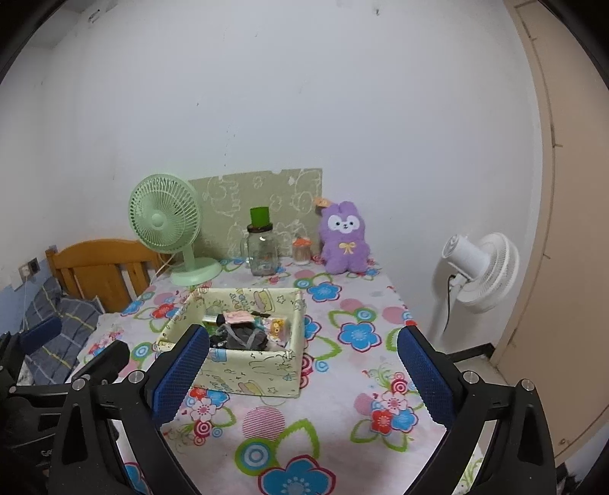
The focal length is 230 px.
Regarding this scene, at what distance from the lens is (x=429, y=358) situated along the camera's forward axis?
81mm

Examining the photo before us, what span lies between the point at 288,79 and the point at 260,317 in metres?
0.677

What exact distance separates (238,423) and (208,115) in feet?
2.598

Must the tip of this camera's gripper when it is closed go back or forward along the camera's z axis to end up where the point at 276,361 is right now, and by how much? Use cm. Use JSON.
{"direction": "forward", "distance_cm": 12.5}

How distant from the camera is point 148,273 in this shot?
801mm

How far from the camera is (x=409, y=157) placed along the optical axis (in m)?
0.657

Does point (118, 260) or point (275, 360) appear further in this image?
point (118, 260)

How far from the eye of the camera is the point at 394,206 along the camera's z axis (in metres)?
0.722

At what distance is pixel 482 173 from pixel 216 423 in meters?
1.068

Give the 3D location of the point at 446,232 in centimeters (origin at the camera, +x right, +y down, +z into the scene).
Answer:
(53.7, -10.6, 75.6)

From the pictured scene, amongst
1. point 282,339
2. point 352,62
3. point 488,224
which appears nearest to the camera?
point 282,339

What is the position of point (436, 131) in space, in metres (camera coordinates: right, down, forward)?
(0.453, -0.442, 0.614)

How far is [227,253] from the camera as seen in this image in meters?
0.783

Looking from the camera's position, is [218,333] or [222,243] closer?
[218,333]

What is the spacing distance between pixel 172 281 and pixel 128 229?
1.175 feet

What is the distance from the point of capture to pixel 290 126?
624mm

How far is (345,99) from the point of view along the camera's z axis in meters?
0.587

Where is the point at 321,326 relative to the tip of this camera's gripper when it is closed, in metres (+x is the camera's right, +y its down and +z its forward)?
(0.035, 0.090, 0.313)

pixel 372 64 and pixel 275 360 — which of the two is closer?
pixel 275 360

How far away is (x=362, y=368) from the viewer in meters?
0.336

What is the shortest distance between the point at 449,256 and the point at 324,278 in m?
0.406

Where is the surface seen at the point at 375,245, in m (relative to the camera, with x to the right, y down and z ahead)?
(0.247, -0.055, 0.774)

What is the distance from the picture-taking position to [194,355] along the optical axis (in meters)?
0.095

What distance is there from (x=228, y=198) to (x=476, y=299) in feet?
2.804

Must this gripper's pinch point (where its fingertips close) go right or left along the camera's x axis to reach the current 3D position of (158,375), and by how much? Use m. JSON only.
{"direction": "left", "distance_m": 0.056}

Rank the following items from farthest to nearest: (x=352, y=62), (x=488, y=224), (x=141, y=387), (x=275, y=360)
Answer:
1. (x=488, y=224)
2. (x=352, y=62)
3. (x=275, y=360)
4. (x=141, y=387)

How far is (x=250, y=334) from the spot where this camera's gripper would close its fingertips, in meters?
0.218
